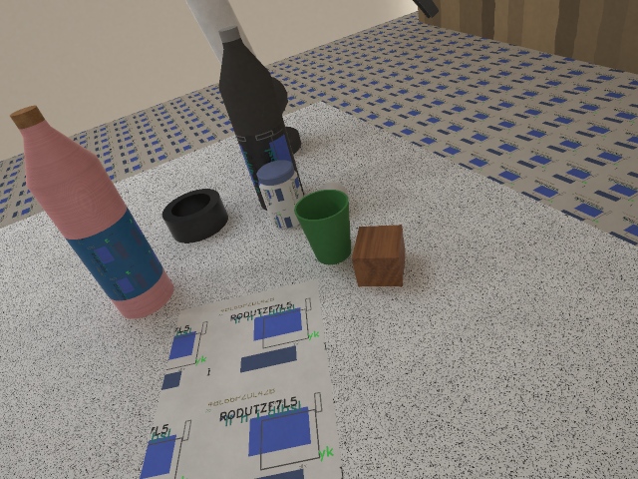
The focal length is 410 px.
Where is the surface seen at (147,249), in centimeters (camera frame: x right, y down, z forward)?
(-25.1, 1.5, 60.5)

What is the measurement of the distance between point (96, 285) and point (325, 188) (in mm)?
433

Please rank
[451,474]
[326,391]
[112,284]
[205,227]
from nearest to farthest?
1. [451,474]
2. [326,391]
3. [112,284]
4. [205,227]

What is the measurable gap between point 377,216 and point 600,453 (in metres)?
0.43

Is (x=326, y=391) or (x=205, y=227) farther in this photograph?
(x=205, y=227)

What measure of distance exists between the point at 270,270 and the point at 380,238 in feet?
0.61

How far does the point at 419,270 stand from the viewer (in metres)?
0.58

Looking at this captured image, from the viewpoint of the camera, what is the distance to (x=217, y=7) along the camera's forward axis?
2.625 feet

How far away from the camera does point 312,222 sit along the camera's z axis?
0.57m

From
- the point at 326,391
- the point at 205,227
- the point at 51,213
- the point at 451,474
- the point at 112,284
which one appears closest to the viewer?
the point at 451,474

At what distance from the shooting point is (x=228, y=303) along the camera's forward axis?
0.61 m

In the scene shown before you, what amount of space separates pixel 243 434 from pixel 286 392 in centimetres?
6.2

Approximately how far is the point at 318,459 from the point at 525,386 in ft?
0.71

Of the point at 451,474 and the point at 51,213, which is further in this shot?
the point at 51,213

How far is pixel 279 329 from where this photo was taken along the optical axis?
54.6cm

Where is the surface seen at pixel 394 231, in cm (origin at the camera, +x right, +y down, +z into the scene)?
(10.4, -1.2, 57.4)

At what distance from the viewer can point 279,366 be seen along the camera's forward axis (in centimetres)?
50.0

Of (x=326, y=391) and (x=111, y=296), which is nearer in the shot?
(x=326, y=391)

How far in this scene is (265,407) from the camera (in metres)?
0.46

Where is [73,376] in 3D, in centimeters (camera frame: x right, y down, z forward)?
(-33.3, 18.6, 56.2)

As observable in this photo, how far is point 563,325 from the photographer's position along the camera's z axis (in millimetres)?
459

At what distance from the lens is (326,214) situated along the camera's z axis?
643mm

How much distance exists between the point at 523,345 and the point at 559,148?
2.05 metres
